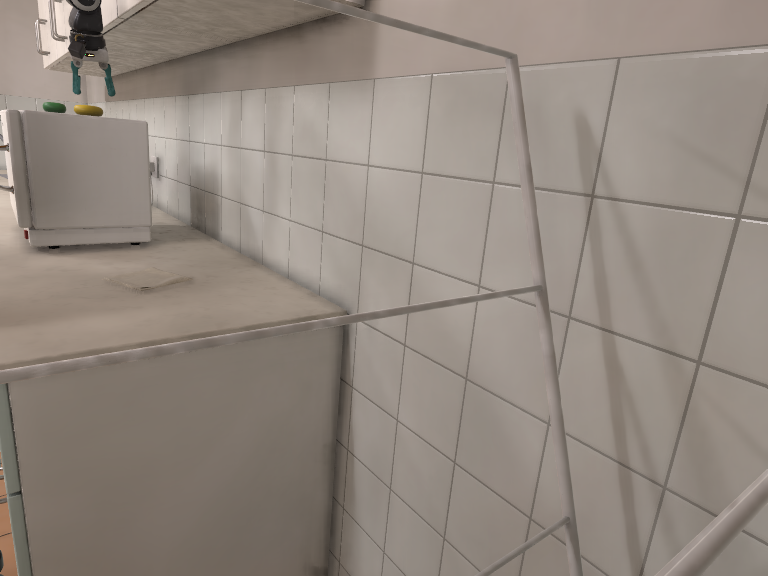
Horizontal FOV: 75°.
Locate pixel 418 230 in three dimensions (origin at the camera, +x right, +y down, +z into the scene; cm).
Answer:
(5.7, -9.5, 83.0)

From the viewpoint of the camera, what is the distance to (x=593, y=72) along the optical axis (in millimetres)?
568

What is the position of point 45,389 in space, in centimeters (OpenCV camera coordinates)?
(-49.5, 14.8, 73.3)

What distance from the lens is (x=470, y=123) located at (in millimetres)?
719

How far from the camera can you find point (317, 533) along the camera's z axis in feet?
3.785

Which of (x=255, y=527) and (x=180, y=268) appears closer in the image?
(x=255, y=527)

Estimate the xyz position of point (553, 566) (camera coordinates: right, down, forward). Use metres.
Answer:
(0.230, 0.379, 0.681)

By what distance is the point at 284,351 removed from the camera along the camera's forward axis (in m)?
0.967

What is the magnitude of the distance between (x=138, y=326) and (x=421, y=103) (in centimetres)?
59.6

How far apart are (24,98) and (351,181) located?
312.1 centimetres

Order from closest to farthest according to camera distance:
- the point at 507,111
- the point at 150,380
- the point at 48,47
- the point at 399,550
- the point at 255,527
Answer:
the point at 507,111
the point at 150,380
the point at 399,550
the point at 255,527
the point at 48,47

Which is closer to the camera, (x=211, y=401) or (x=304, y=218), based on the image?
(x=211, y=401)

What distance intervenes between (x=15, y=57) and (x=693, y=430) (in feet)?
12.547

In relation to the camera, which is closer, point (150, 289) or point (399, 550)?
point (399, 550)

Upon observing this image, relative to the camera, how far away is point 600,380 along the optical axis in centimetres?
59.9

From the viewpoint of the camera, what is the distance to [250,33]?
47.22 inches

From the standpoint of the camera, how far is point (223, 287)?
1102 mm

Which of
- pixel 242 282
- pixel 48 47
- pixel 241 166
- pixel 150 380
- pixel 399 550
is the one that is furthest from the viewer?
pixel 48 47

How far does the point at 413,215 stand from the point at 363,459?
0.524 m

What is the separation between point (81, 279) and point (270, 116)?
1.845ft

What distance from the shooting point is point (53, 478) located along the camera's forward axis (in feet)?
2.533

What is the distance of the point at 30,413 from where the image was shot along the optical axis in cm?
72.9

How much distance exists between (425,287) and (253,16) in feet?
2.225
